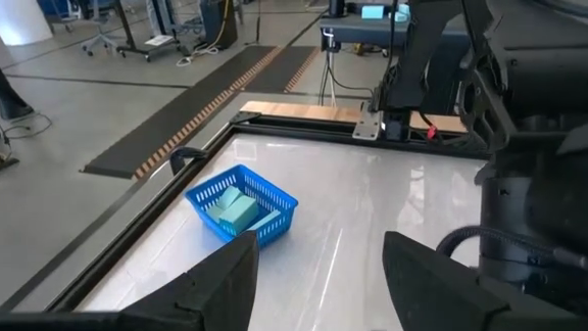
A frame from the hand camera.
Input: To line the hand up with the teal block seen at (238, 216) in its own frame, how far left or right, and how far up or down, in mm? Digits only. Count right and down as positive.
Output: -94, 161
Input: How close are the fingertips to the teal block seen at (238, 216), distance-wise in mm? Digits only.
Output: 412
